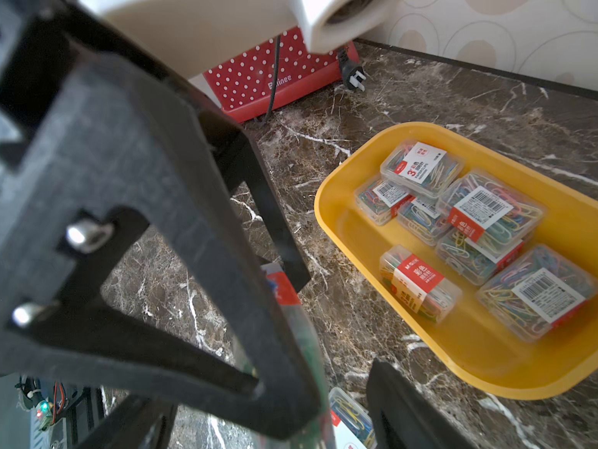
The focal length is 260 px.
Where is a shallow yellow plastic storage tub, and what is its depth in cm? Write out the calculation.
Pixel: (518, 369)
Opposite edges: (435, 353), (525, 167)
Apparent size = √((525 − 435)² + (353 − 167)²) = 207 px
True size ≈ 17.2 cm
Distance = focal length × true size / apparent size = 260 × 17.2 / 207 = 21.6 cm
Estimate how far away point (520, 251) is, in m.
0.24
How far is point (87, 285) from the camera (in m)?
0.06
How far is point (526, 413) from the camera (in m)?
0.21
